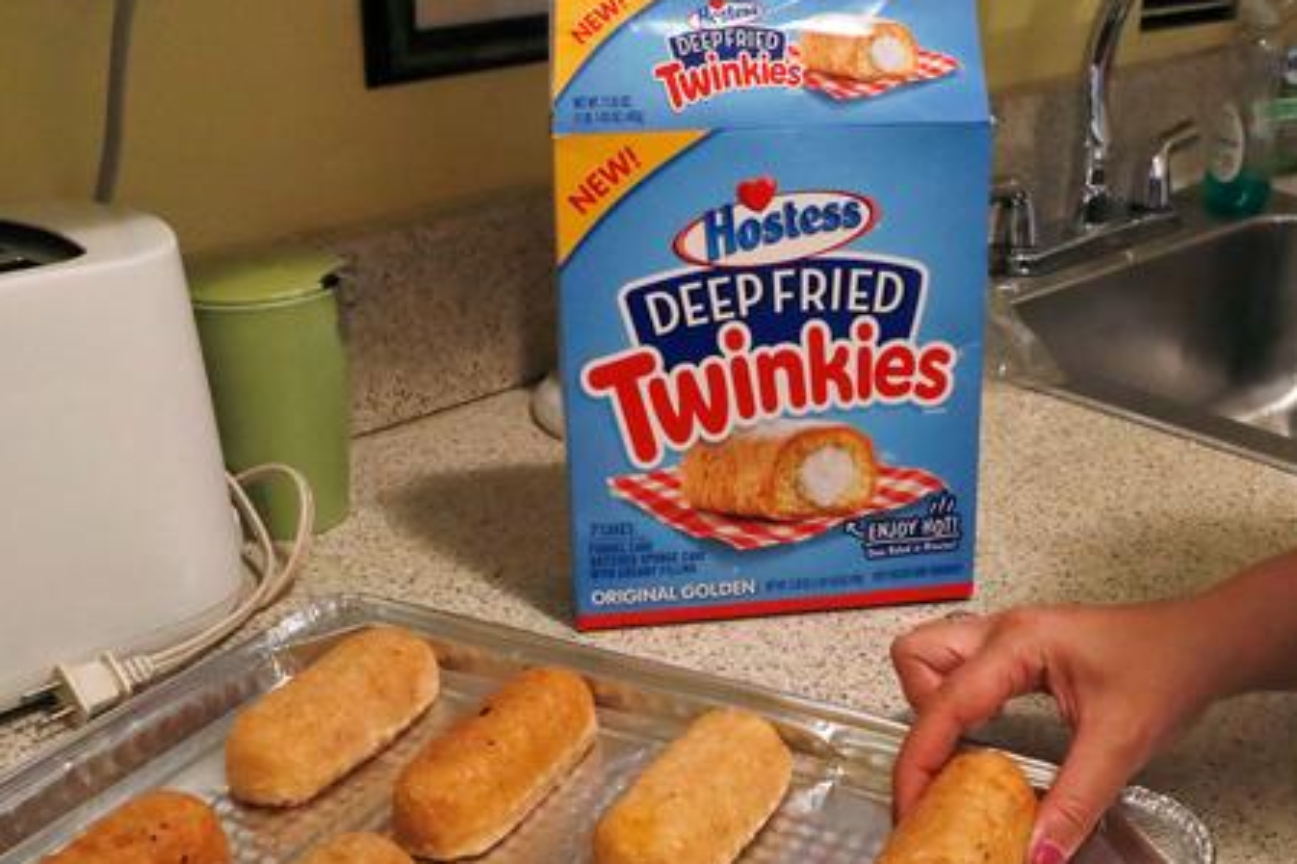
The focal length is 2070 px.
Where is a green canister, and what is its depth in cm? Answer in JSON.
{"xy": [278, 374], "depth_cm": 84.8}
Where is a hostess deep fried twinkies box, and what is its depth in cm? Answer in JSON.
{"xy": [766, 293], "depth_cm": 78.5}
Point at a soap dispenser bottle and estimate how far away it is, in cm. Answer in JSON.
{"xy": [1292, 56], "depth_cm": 141.2}
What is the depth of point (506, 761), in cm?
71.4
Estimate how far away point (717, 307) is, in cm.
78.3
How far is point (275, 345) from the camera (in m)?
0.841
